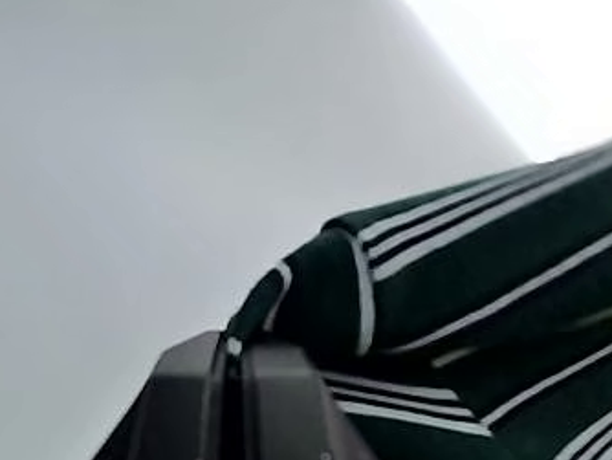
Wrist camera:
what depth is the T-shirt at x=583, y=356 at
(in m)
0.129 metres

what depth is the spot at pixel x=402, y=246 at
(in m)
0.109 metres

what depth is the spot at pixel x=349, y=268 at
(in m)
0.102 metres

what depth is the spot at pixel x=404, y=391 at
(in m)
0.108 metres

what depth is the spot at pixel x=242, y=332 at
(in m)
0.090 metres

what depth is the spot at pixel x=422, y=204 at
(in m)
0.117 metres

